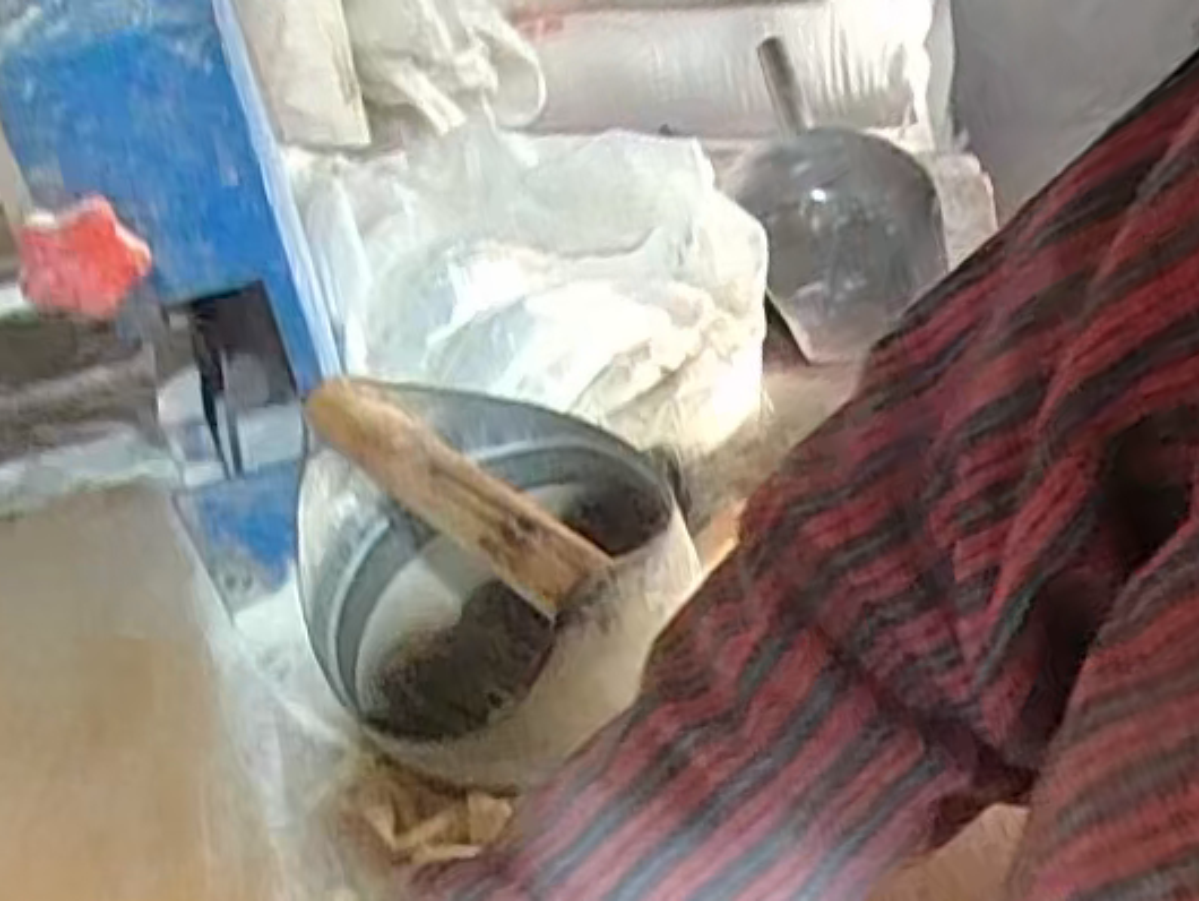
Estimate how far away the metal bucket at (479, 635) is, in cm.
56.7
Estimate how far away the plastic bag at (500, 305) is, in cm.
73.0
